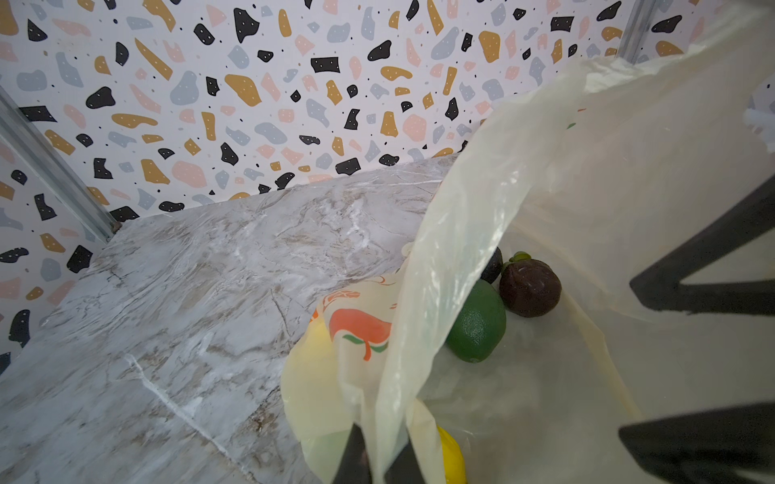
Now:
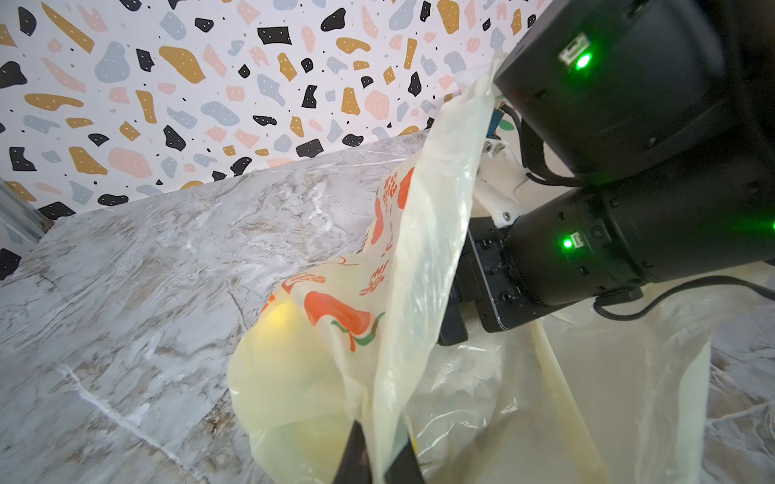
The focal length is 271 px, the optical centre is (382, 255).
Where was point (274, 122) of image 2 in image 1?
[317, 142]
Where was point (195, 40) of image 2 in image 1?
[256, 69]
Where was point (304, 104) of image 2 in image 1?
[346, 126]
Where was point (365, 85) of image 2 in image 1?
[404, 109]
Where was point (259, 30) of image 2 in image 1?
[312, 60]
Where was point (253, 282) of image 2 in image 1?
[295, 291]
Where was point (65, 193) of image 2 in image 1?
[133, 199]
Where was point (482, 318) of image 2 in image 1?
moved
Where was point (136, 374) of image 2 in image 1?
[190, 369]
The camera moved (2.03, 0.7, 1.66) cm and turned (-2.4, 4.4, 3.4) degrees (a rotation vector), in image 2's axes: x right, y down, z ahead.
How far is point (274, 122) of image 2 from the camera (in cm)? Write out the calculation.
Match in image 1: (317, 142)
Lens distortion: small, but non-square pixels can throw off triangulation
Depth by eye ≈ 55.4 cm
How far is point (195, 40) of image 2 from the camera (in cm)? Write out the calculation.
Match in image 1: (256, 69)
Lens distortion: small, but non-square pixels can throw off triangulation
Depth by eye ≈ 44.5 cm
